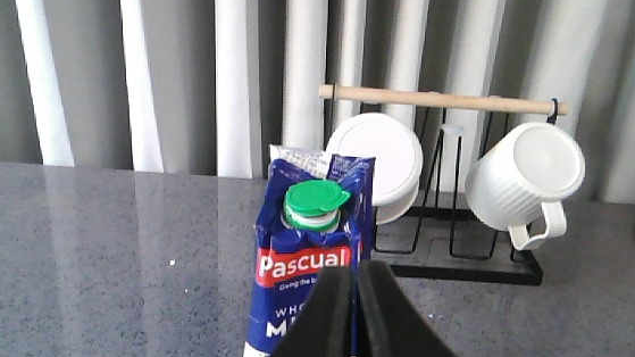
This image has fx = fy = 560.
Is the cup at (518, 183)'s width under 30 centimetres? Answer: Yes
